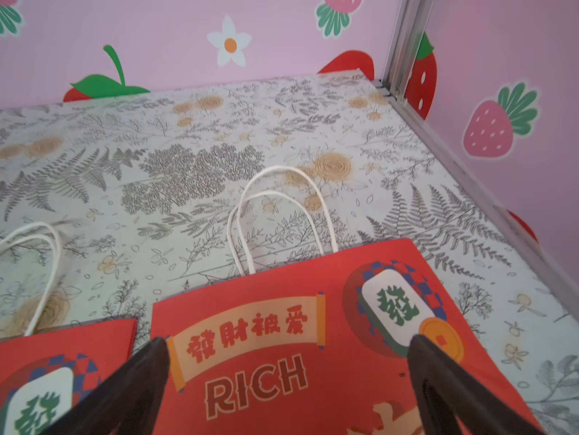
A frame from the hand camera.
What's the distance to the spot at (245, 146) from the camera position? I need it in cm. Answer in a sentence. The depth is 30.2 centimetres.
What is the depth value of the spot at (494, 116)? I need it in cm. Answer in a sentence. The depth is 27.7 centimetres.
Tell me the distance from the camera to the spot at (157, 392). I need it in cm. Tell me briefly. Somewhere near 9.3 centimetres.
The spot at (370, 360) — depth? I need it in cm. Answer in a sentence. I'd estimate 15.6 centimetres.
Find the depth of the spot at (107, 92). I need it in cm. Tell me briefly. Roughly 38.3 centimetres from the viewpoint.
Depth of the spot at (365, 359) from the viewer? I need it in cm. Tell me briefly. Roughly 15.6 centimetres from the viewpoint.
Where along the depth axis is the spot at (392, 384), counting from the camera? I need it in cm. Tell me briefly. Roughly 14.8 centimetres from the viewpoint.
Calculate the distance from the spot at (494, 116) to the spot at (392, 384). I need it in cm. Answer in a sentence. It comes to 29.3 centimetres.
